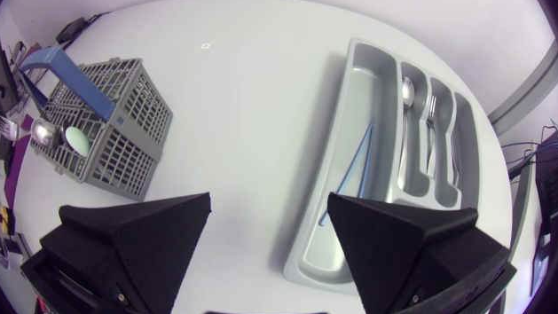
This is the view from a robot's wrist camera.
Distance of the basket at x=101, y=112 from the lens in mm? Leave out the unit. 126
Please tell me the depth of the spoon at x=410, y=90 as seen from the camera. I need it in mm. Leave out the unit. 284
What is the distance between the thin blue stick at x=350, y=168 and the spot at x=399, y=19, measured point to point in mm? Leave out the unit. 492
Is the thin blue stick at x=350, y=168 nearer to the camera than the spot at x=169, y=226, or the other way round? spot at x=169, y=226
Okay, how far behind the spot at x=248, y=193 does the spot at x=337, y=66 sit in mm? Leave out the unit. 84
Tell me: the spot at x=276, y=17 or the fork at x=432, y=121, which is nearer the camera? fork at x=432, y=121
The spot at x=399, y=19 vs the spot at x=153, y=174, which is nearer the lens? spot at x=153, y=174
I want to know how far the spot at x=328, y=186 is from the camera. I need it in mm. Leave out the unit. 245
